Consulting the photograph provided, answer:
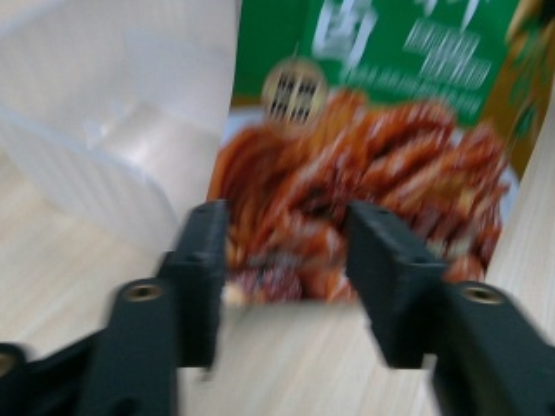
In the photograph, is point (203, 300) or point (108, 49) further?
point (108, 49)

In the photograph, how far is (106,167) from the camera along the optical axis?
5.79 inches

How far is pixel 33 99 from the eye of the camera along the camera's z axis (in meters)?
0.206

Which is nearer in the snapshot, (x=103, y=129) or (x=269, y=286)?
(x=269, y=286)

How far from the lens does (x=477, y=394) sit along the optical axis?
0.058 meters

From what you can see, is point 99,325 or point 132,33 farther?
point 132,33

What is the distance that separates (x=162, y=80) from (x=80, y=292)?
5.97 inches

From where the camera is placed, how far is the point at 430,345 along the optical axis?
79 mm

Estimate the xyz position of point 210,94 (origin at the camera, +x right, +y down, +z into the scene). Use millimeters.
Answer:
(-45, -76, 250)

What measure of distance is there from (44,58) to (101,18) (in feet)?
0.160

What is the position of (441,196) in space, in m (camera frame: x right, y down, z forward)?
(0.074, -0.005, 0.174)

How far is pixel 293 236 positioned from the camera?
0.538 ft

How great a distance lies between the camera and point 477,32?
0.151 metres

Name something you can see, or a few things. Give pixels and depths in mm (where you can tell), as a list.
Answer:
- clear plastic tub (96, 113)
- pouch (382, 146): 163 mm

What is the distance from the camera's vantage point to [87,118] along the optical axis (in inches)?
9.79

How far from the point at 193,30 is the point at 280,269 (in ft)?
0.787

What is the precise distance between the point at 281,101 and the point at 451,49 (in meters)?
0.071

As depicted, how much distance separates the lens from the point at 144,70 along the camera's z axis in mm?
260
